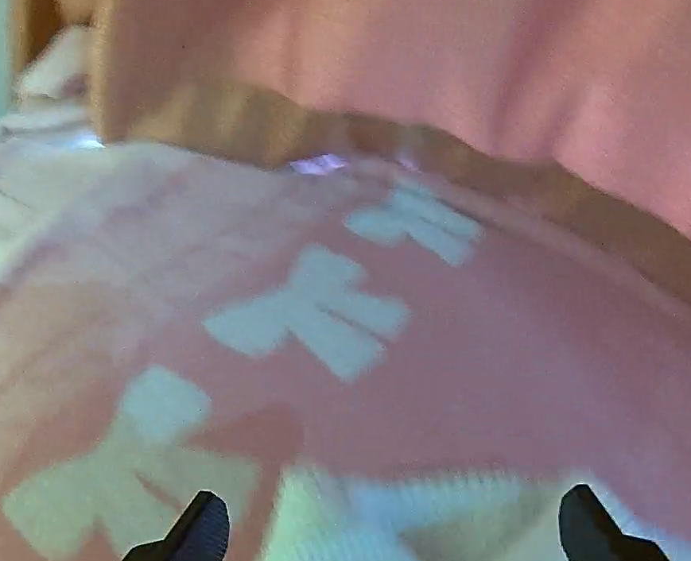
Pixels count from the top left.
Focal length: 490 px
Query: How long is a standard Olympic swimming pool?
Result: 50 metres
Query: Along the viewing direction, how far away is the surface at (164,81)?
Result: 0.371 m.
Query: Judging from the image, how far is the surface at (488,121) from the pink bedspread at (471,350)?
Result: 0.189 m.
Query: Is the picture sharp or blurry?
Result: It is rather soft and blurry, with little fine detail.
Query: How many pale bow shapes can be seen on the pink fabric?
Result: Three
Query: Estimate the distance that separates the surface at (164,81) and the surface at (328,40).
Result: 0.139 m.
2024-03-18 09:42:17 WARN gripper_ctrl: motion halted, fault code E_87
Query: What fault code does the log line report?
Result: E_87
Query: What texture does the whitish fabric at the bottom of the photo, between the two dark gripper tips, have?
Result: It has a ribbed, knitted-looking texture.
Query: How much farther than the pink bedspread at (471,350) is the surface at (488,121) from the camera?
Result: 0.082 m.
